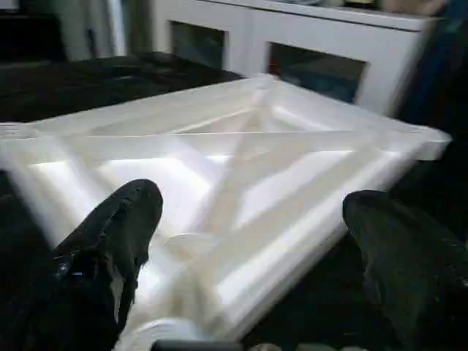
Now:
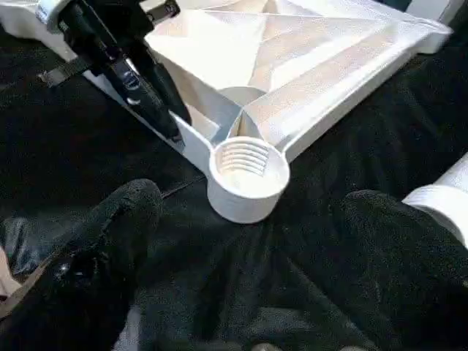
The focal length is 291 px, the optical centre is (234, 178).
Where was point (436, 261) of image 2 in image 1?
on the gripper
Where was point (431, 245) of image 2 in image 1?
on the gripper
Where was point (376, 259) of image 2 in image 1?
on the gripper
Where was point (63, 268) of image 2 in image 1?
on the gripper
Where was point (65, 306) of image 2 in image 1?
on the gripper
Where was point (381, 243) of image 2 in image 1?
on the gripper
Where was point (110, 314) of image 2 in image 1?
on the gripper
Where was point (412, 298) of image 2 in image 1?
on the gripper
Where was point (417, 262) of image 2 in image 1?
on the gripper
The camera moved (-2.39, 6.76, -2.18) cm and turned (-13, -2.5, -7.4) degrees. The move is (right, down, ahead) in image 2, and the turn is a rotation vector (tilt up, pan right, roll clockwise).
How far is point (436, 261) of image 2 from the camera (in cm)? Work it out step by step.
In image 1: it moves with the camera, so can't triangulate
Estimated depth ~ 6.3 cm
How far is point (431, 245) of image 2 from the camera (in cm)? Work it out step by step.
In image 1: it moves with the camera, so can't triangulate
Estimated depth ~ 6.6 cm
